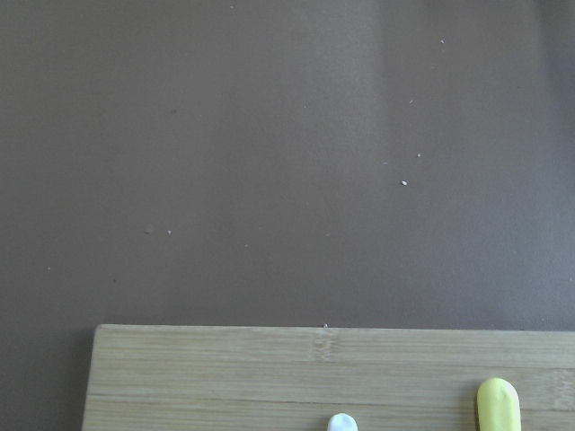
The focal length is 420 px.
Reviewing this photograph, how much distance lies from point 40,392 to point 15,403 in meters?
0.018

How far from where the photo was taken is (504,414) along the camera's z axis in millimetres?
222

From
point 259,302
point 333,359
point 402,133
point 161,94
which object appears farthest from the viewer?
point 161,94

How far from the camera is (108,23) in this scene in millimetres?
346

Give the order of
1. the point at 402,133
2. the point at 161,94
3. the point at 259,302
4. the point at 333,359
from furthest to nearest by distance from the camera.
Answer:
the point at 161,94 > the point at 402,133 > the point at 259,302 > the point at 333,359

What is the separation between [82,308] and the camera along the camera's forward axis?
283 millimetres

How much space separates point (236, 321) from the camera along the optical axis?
10.73 inches

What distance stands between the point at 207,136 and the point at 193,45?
0.269 feet

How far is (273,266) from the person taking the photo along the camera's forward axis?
0.281 metres

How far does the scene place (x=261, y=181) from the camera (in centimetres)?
29.8

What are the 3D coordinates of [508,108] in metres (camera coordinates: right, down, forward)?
(0.158, -0.077, 0.299)

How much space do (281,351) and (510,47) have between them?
27.8 centimetres

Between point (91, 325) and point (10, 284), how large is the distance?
0.069 m

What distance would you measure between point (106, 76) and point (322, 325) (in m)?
0.256

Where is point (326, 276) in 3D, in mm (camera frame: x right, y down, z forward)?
(25, 41, 276)

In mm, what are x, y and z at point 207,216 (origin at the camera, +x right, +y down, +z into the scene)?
(-58, 2, 294)

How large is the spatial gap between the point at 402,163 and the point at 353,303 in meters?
0.104

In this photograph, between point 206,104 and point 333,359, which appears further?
point 206,104

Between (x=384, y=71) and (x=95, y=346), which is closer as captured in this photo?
(x=95, y=346)

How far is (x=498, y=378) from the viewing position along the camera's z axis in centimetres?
23.1

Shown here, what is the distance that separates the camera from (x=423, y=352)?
0.243 metres

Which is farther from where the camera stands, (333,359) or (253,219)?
(253,219)

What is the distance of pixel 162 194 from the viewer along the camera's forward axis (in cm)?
30.1
